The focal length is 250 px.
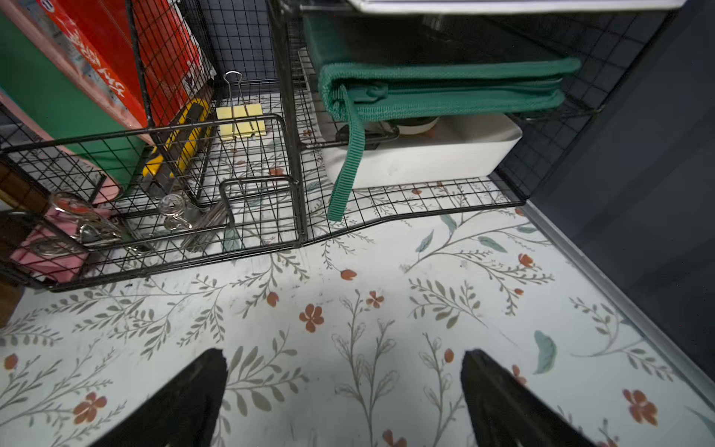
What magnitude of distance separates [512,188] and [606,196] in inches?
3.00

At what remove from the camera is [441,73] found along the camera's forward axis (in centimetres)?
14.7

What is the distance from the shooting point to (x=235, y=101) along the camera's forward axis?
357mm

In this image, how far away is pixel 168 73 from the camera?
271mm

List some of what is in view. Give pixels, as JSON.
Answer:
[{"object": "black wire-grid organizer", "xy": [193, 186]}]

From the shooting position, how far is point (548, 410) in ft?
0.22

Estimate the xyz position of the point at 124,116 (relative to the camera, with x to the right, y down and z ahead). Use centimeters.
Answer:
(-21.0, -9.1, 23.9)

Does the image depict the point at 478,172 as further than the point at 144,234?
Yes

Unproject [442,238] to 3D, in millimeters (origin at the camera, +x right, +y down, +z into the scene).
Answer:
(89, 16, 230)

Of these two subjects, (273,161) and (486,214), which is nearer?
(486,214)

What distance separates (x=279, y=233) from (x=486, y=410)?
0.18m

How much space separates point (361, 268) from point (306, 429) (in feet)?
0.34

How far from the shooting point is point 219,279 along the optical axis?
0.19 m

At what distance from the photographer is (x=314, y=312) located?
18.2 cm

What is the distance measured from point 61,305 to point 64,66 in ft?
0.57

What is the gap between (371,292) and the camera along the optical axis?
0.19 m

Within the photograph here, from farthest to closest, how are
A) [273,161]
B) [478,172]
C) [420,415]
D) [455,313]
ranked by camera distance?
1. [273,161]
2. [478,172]
3. [455,313]
4. [420,415]

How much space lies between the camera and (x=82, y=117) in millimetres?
210
